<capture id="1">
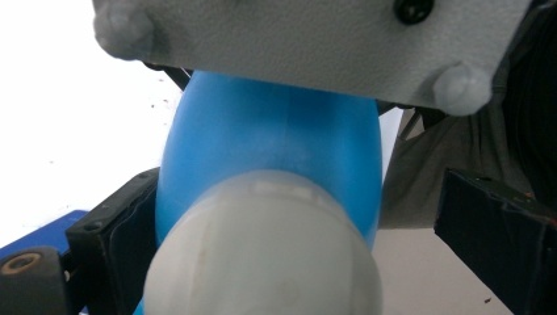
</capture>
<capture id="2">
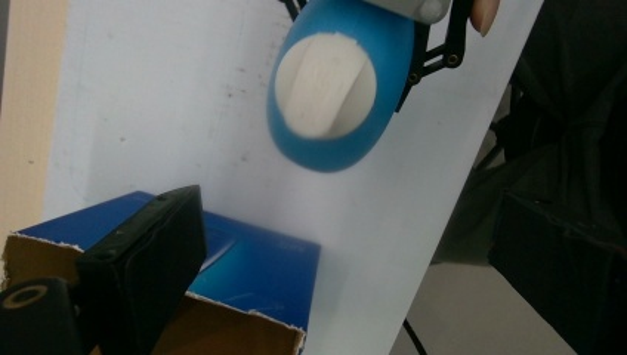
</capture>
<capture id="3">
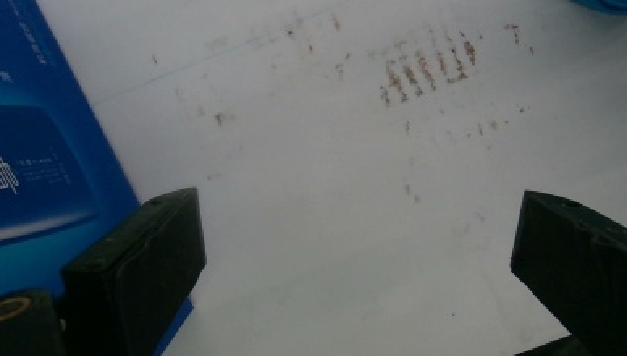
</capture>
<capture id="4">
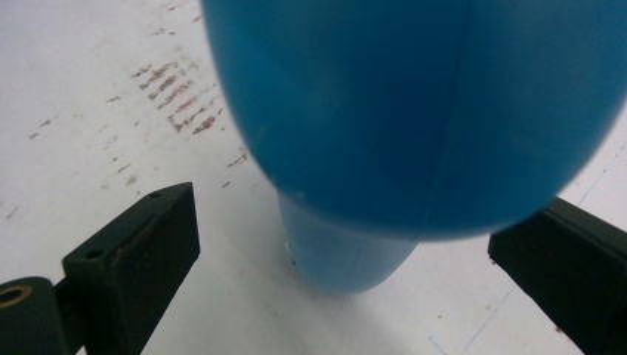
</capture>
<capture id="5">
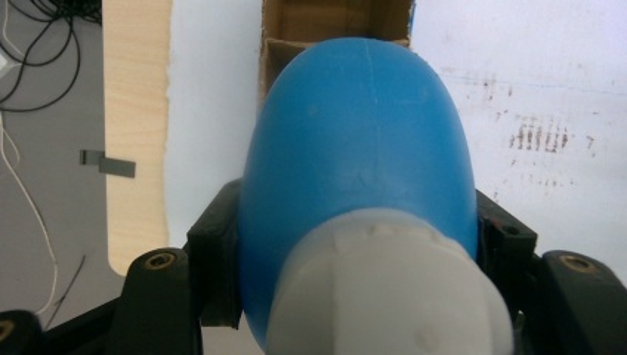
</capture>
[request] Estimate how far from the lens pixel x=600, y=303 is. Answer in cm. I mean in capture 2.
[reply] 6.3 centimeters
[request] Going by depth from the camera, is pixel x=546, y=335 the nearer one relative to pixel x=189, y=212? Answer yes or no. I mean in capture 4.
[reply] No
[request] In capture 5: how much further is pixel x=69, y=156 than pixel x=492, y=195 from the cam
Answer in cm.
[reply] 65.5 centimeters
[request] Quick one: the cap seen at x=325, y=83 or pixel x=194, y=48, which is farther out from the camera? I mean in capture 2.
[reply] Pixel x=194, y=48
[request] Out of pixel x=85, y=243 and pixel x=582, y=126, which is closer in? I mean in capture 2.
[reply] Pixel x=85, y=243
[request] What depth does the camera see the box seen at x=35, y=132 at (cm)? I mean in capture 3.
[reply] 18.7 centimeters
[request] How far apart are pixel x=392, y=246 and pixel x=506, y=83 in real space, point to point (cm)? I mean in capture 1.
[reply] 82.3 centimeters
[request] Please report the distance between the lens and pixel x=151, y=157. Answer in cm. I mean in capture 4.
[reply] 19.6 centimeters
